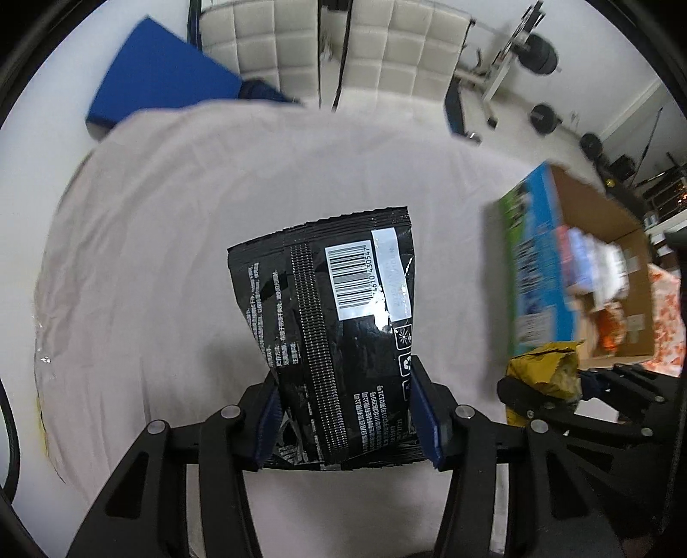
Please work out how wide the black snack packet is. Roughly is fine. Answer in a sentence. The breadth of the black snack packet is about 61 millimetres.
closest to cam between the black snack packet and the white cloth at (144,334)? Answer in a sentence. Depth-wise, of the black snack packet and the white cloth at (144,334), the nearer is the black snack packet.
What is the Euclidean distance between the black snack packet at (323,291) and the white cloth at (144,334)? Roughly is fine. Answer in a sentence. Going straight from the black snack packet at (323,291) to the white cloth at (144,334) covers 284 millimetres.
